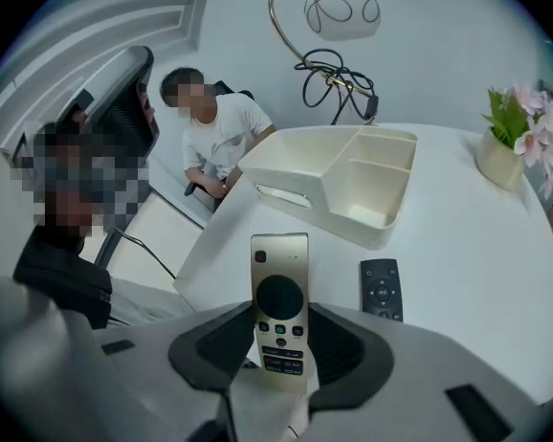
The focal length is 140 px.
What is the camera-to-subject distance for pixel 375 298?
118 millimetres

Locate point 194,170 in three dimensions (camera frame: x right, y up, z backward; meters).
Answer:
(-0.484, 0.301, -0.781)

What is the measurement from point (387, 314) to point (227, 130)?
34.62 inches

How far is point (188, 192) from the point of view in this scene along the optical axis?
799 mm

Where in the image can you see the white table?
(475,259)

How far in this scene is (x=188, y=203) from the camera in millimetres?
1007

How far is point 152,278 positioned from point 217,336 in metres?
1.154

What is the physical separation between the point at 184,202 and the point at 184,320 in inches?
44.45

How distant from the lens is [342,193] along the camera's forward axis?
6.62 inches

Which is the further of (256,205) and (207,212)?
(207,212)

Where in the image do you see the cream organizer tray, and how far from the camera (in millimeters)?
(265, 177), 201 millimeters

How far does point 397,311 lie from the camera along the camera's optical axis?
0.101 meters

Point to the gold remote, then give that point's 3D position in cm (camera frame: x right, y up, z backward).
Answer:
[280,269], at (0.3, -3.5, -10.0)

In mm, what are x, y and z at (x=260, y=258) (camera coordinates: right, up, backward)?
(-12, -28, -104)

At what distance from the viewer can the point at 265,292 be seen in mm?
100

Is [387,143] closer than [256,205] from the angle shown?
Yes

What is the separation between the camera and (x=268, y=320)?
0.097m

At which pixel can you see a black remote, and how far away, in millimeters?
[381,290], 120 millimeters

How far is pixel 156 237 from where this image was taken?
0.897 meters

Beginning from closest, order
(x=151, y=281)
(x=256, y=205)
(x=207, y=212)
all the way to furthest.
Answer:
1. (x=256, y=205)
2. (x=151, y=281)
3. (x=207, y=212)

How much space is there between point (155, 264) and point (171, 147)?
2.713 feet
